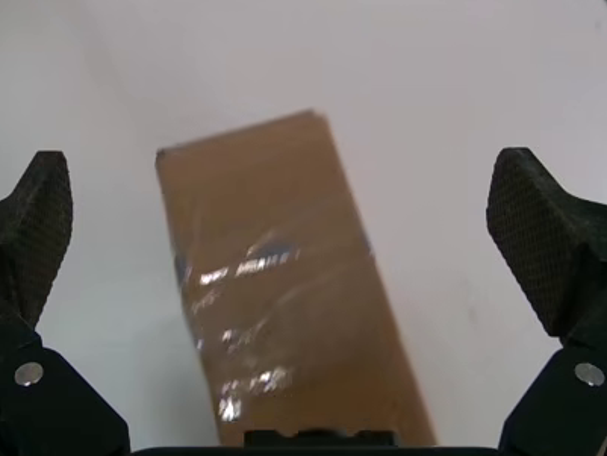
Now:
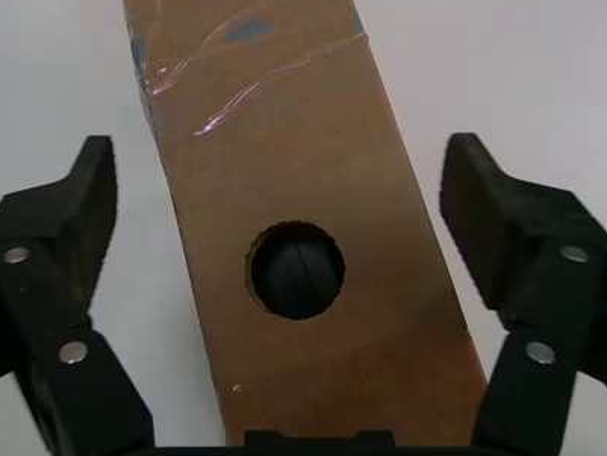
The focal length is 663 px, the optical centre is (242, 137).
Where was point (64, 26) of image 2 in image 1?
[78, 153]
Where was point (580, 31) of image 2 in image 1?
[556, 160]
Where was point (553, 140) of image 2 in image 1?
hidden
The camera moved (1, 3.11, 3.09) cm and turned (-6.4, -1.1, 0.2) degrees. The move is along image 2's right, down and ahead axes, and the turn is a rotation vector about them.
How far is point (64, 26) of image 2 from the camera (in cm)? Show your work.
Match in image 1: (78, 153)
Lens distortion: small
Corrected for the turn = (78, 153) rotated by (6.4, 1.1, -0.2) degrees = (91, 79)
Disparity in y = 79 - 26 = 53 px
Pixels from centre = 79 - 137 = -58 px
Depth = (focal length * move down - pixels from centre * move ahead) / disparity = (663 * 3.11 - (-58) * 3.09) / 53 = (2061.93 - (-179.22)) / 53 = 2241.15 / 53 = 42.3 cm
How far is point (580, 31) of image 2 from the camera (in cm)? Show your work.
Match in image 1: (556, 160)
Lens distortion: small
Corrected for the turn = (556, 160) rotated by (6.4, 1.1, -0.2) degrees = (572, 85)
Disparity in y = 85 - 31 = 54 px
Pixels from centre = 85 - 137 = -52 px
Depth = (focal length * move down - pixels from centre * move ahead) / disparity = (663 * 3.11 - (-52) * 3.09) / 54 = (2061.93 - (-160.68)) / 54 = 2222.61 / 54 = 41.2 cm
